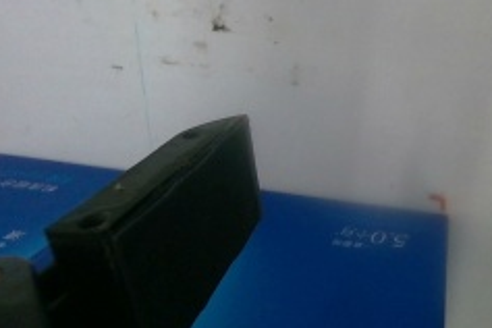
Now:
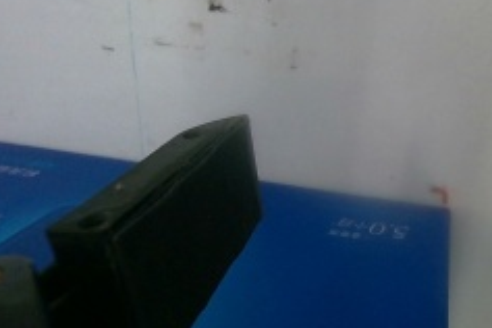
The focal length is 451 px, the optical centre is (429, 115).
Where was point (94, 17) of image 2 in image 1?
[103, 38]
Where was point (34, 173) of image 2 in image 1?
[52, 188]
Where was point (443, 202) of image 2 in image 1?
[441, 209]
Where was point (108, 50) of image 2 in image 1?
[118, 69]
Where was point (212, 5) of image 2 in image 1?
[216, 25]
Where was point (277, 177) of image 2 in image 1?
[279, 186]
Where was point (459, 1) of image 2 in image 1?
[453, 18]
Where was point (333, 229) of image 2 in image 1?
[335, 239]
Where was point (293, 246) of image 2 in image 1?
[298, 256]
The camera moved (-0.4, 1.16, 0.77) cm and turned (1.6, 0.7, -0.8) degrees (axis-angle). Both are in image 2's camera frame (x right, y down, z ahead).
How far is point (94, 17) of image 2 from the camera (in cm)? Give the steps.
In image 1: (103, 38)
Lens distortion: small
Corrected for the turn = (103, 38) rotated by (-1.6, -0.7, 0.8) degrees = (97, 46)
Shift in y = 46 - 17 = 29 px
Pixels from centre = 46 - 115 = -69 px
Depth = (focal length * move down - pixels from centre * move ahead) / shift = (451 * 1.16 - (-69) * 0.77) / 29 = (523.16 - (-53.13)) / 29 = 576.29 / 29 = 19.9 cm
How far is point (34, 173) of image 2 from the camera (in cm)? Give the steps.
In image 1: (52, 188)
Lens distortion: too large to triangulate
Depth by eye: about 19.9 cm
